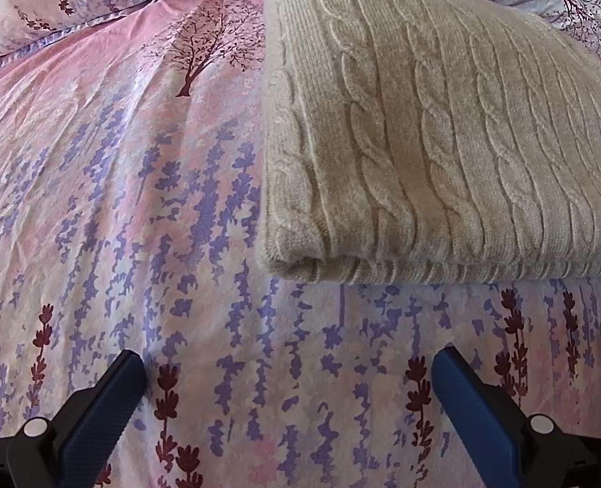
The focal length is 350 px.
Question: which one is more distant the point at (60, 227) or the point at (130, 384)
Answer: the point at (60, 227)

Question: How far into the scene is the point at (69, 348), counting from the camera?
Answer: approximately 109 mm

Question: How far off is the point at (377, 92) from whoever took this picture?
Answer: approximately 108 mm

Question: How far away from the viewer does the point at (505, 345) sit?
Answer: approximately 117 mm

